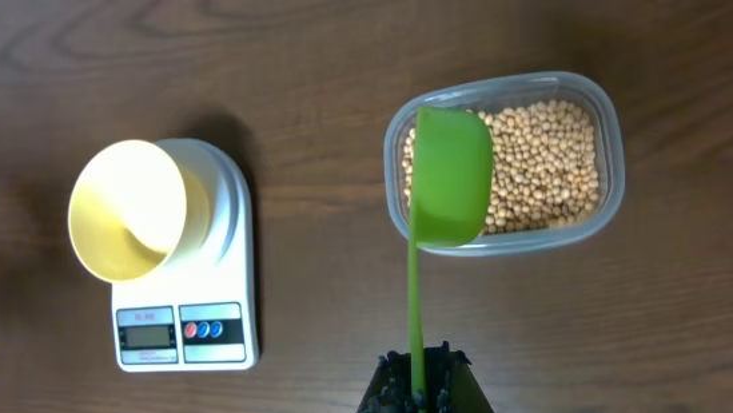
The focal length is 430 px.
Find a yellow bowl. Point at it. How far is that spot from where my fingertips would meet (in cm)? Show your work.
Where the fingertips would meet: at (407, 397), depth ≈ 9.5 cm
Yellow bowl: at (138, 206), depth ≈ 39.6 cm
Forward = object depth - fingertip depth = 39.6 - 9.5 = 30.1 cm
Right of the fingertips ≈ -24.9 cm
Down from the fingertips ≈ -6.4 cm
Total distance = sqrt(forward^2 + right^2 + down^2) = sqrt(30.1^2 + (-24.9)^2 + (-6.4)^2) = 39.6 cm
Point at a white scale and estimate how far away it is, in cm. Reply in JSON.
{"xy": [186, 309], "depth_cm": 40.5}
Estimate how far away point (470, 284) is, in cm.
36.5
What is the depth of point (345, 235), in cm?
39.7
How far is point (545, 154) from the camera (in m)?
0.319
